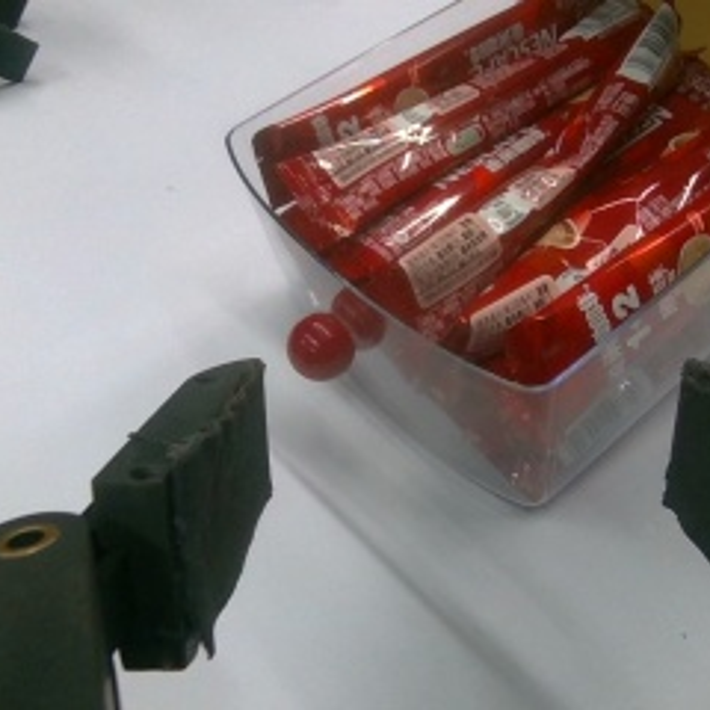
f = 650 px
- Looking at the picture, what's the actual width of the shiny red ball-shaped knob at <320, 341>?
- About 0.016m, judging by the image.
- What is the distance between the camera and the red sachet at <560, 332>?
- It's roughly 0.130m from the lens.
- I need the actual distance from the shiny red ball-shaped knob at <320, 341> to the red sachet at <560, 332>, not the on-screen one.
- Looks like 0.059m.
- Checking: how far is the shiny red ball-shaped knob at <320, 341> from my camera right now?
- Estimated at 0.158m.
